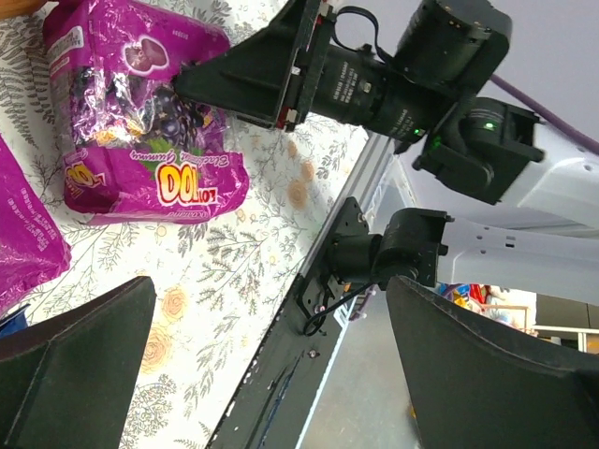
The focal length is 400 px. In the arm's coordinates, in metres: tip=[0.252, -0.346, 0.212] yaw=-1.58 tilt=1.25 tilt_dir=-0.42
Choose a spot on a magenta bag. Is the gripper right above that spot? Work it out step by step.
Magenta bag: at (151, 168)
Going straight down, the gripper lands at: (49, 288)
Error right in the image ≈ 0.029 m
Error up in the image ≈ 0.078 m
Image right, in the arm's axes = (cos(yaw), sin(yaw)) = (cos(-1.58), sin(-1.58)) = (-0.009, -1.000)
Image up, in the arm's axes = (-sin(yaw), cos(yaw)) = (1.000, -0.009)
Move = error right * image right + error up * image up = 0.029 * (-0.009, -1.000) + 0.078 * (1.000, -0.009) = (0.078, -0.030) m
Target = tip + move = (0.252, -0.346) + (0.078, -0.030) = (0.330, -0.376) m
Length of the move = sqrt(0.078^2 + (-0.030)^2) = 0.084 m
Lined up (within 0.02 m)? 0.084 >= 0.02, so no
